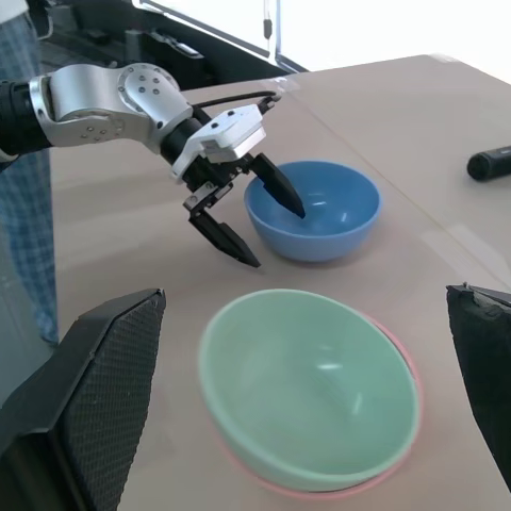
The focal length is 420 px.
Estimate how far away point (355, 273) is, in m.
0.402
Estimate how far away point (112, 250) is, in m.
0.423
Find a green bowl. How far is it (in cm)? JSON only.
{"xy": [311, 398], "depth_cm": 29.0}
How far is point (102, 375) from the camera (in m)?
0.067
